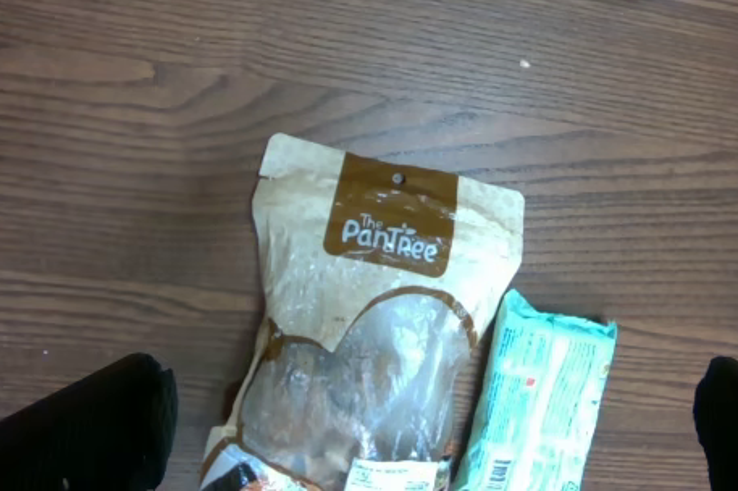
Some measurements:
Input: What's the left-right and up-down distance between where the gripper is pointing and the teal packet at pixel <543, 394>?
Output: Right 72 millimeters and down 165 millimeters
Input: How far forward of the tool tip is the teal packet at pixel <543, 394>, along the tool axis?
Output: 156 millimeters
Input: Is the brown Pan Tree pouch at pixel <383, 323> sitting left or right of the fingertips?
Output: Left
Input: Along the approach vector, what's the offset from the TCP to the brown Pan Tree pouch at pixel <383, 323>?
Output: 155 millimeters
